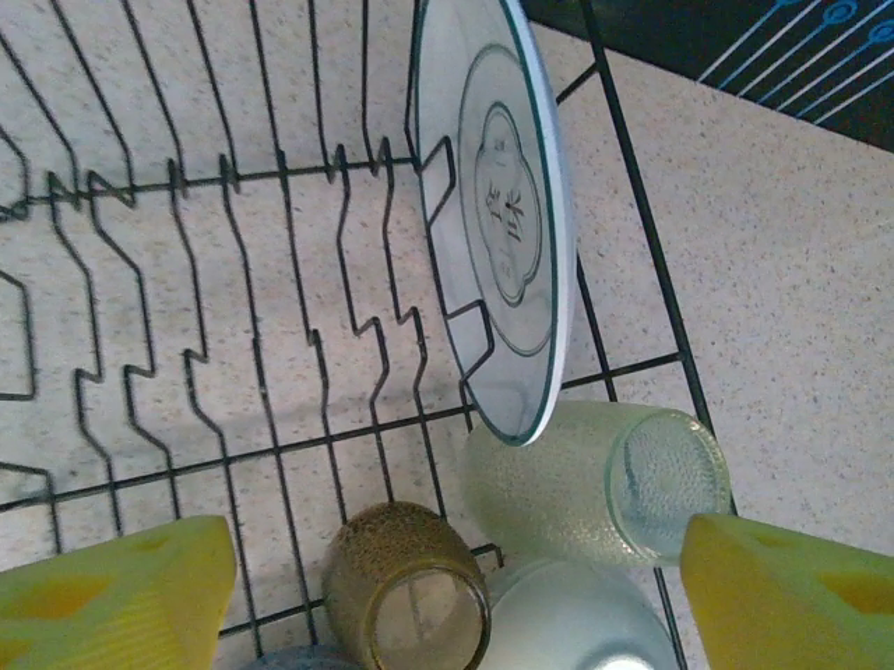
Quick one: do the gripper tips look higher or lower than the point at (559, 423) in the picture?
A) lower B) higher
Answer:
A) lower
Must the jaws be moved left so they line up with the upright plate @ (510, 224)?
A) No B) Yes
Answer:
A) No
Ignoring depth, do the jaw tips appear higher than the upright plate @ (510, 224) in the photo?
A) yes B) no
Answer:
B) no
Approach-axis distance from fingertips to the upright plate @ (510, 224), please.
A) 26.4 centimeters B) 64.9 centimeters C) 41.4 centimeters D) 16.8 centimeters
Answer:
D) 16.8 centimeters
